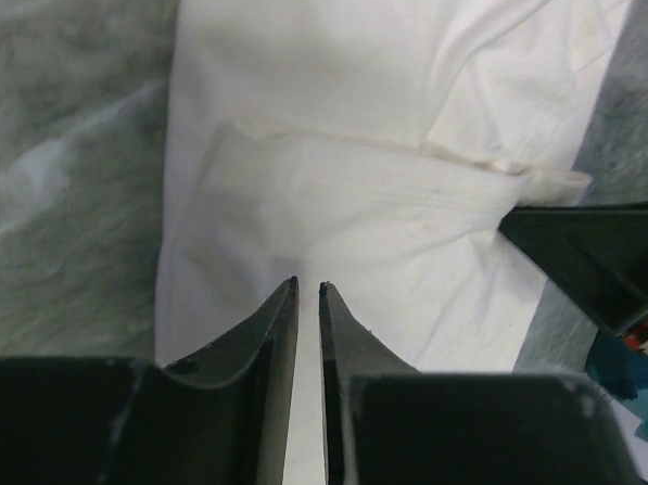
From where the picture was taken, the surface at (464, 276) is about 9.3 in away.
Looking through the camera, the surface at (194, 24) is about 4.9 in away.
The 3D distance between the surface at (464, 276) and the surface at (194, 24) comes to 7.1 in.
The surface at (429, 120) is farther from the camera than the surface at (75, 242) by 2.2 in.
